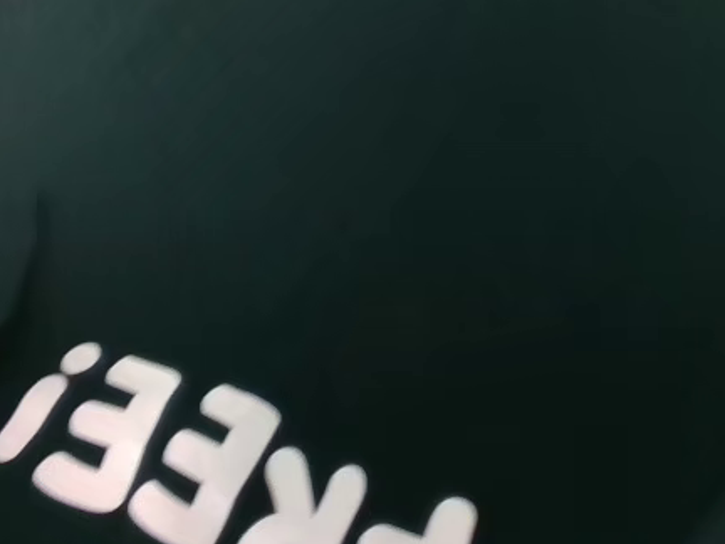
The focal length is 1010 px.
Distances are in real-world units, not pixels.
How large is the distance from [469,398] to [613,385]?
44 millimetres

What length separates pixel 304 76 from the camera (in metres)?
0.41

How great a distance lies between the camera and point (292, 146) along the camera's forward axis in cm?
39.4

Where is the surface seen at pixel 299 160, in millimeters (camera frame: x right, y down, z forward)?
(-24, -43, 390)

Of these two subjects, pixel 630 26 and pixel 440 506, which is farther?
pixel 630 26

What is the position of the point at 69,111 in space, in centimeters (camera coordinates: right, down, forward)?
(-12.5, -6.9, 44.0)

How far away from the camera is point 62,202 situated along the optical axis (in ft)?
1.35

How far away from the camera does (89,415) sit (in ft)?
1.16

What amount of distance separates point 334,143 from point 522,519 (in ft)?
0.54

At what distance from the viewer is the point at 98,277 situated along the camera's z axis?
0.39 metres

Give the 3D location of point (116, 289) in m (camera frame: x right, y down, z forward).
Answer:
(-0.092, 0.007, 0.381)

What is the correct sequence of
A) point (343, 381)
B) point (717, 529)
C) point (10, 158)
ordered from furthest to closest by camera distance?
point (10, 158), point (343, 381), point (717, 529)

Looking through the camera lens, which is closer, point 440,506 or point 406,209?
point 440,506

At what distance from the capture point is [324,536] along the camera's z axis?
1.006 feet

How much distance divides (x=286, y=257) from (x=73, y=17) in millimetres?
187

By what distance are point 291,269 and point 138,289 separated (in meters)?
0.06

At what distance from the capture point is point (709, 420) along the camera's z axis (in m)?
0.29

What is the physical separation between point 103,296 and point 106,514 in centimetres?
8.7

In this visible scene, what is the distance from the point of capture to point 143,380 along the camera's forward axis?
0.36 meters

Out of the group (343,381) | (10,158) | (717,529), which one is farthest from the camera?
(10,158)

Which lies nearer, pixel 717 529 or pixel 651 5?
pixel 717 529

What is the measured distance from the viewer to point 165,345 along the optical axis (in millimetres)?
361

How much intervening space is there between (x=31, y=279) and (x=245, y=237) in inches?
3.47
